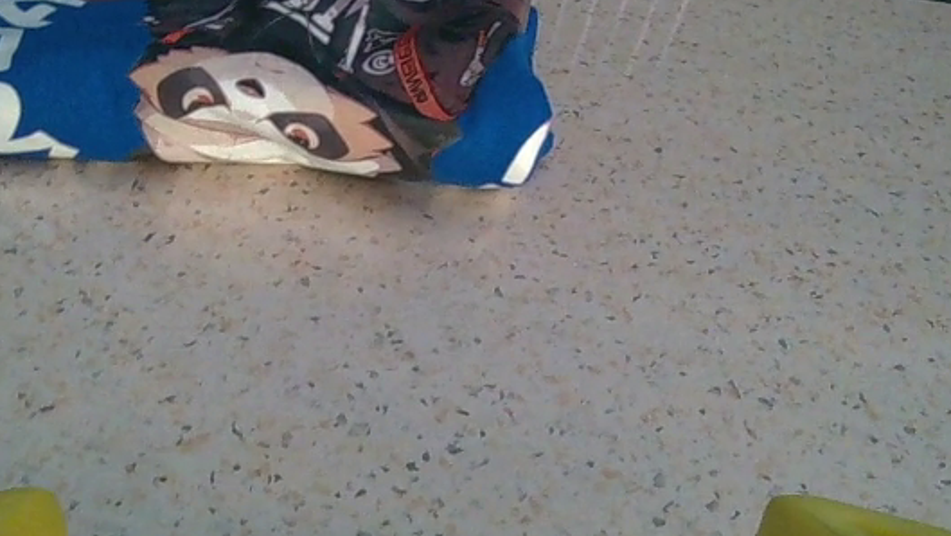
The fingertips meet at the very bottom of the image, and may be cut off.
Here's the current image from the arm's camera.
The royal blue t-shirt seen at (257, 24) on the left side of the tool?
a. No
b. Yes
b

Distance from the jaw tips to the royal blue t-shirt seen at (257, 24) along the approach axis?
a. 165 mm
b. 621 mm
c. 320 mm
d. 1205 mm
a

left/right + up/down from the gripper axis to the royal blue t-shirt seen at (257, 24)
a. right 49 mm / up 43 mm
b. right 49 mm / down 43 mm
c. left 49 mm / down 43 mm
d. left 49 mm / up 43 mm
d

